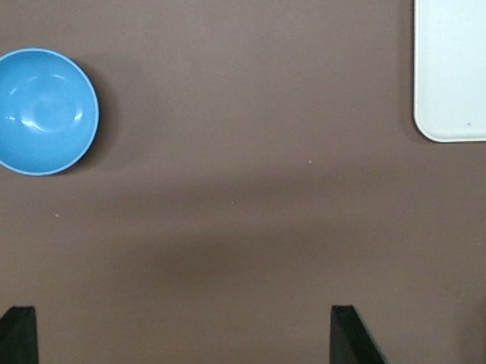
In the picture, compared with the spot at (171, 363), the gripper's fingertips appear higher.
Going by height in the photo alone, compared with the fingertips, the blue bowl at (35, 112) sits higher.
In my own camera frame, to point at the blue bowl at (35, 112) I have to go up.
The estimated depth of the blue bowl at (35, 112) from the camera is 56.0 cm.
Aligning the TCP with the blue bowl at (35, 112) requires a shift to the left.
